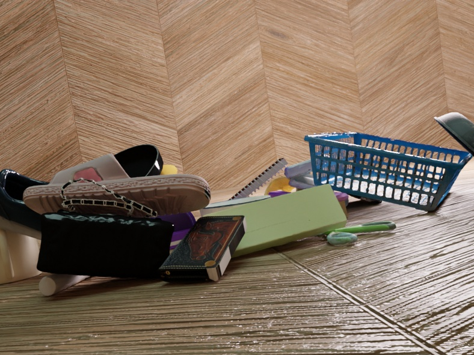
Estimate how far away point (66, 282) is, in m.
0.700
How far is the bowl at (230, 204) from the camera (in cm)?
89.5
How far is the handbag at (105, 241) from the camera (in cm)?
68.0
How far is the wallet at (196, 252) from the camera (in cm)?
64.8
